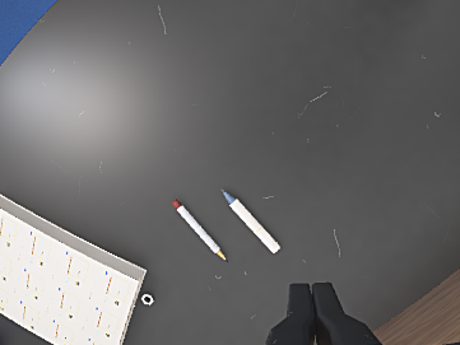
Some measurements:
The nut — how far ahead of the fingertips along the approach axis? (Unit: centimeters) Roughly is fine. 20cm
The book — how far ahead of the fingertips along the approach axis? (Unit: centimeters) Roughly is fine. 17cm
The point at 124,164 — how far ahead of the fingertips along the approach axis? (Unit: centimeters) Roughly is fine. 21cm
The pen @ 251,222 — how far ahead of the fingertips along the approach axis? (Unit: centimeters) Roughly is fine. 20cm
